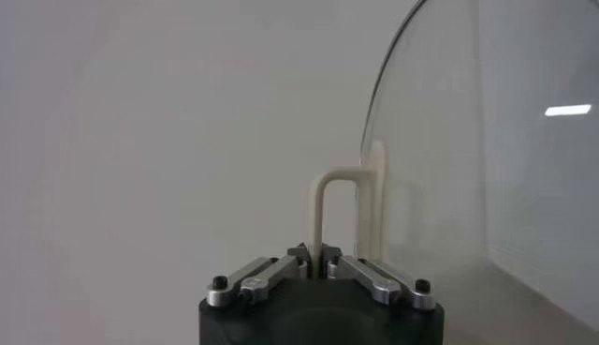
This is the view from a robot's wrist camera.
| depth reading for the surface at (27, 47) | 57 cm |
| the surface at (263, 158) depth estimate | 59 cm |
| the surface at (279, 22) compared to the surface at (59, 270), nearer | The surface at (279, 22) |
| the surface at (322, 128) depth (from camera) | 57 cm |
